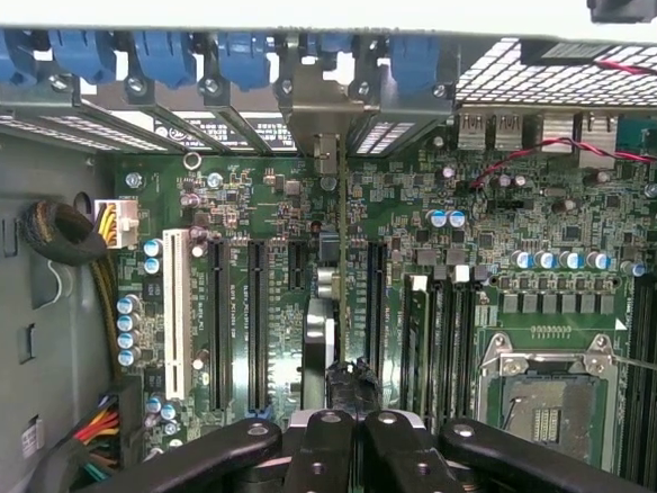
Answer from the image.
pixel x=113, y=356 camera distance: 23.3 centimetres.
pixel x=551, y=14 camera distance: 7.8 centimetres.
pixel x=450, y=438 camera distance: 9.4 centimetres.
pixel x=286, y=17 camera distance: 7.7 centimetres.
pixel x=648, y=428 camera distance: 24.1 centimetres.
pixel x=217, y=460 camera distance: 8.4 centimetres.
